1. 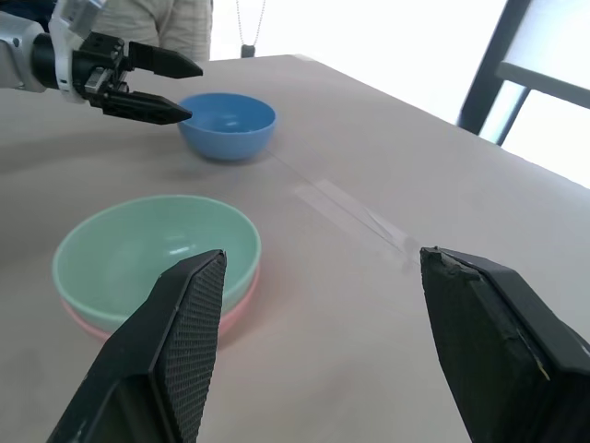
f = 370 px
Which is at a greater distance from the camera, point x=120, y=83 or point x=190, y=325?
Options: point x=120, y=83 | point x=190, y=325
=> point x=120, y=83
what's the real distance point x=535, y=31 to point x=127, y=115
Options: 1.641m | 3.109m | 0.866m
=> 0.866m
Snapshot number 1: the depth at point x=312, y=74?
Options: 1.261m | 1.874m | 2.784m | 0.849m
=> 0.849m
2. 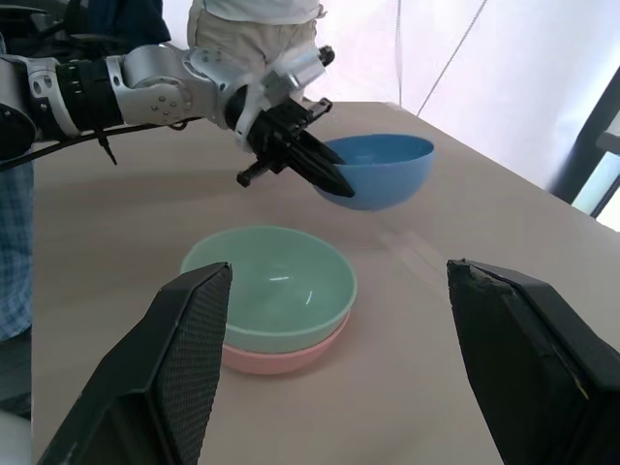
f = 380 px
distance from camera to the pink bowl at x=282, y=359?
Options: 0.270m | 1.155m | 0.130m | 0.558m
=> 0.270m
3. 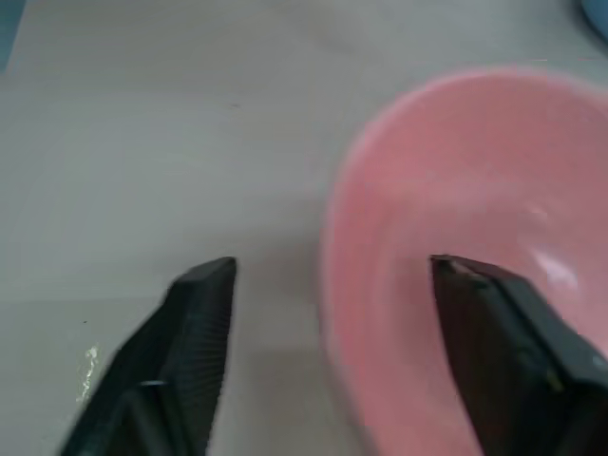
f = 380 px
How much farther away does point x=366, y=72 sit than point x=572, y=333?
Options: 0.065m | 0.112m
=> 0.112m
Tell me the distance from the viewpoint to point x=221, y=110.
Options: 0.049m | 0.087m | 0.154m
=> 0.154m
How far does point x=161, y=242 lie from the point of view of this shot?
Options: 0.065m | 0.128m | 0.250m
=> 0.128m
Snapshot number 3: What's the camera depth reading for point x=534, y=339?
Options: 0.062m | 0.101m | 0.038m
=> 0.062m
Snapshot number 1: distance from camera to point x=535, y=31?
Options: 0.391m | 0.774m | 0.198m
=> 0.774m
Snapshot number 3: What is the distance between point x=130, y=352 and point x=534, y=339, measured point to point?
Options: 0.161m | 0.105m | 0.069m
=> 0.069m
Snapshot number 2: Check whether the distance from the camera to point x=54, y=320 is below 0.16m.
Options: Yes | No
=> No
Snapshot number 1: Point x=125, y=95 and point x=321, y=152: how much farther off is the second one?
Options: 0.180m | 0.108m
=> 0.180m
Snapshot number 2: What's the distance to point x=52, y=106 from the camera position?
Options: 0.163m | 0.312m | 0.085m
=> 0.312m
